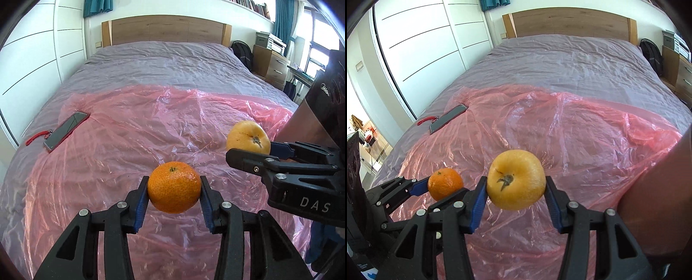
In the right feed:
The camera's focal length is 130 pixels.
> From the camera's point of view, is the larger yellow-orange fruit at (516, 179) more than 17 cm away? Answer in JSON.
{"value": false}
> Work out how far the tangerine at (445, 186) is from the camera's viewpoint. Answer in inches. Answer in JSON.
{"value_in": 4.8}
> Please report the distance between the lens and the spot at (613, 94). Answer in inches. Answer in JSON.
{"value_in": 11.6}
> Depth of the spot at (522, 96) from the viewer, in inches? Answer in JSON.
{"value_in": 12.3}
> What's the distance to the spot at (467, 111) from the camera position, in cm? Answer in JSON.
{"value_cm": 37.0}
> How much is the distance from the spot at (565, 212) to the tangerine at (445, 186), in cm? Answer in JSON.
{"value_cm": 11.7}
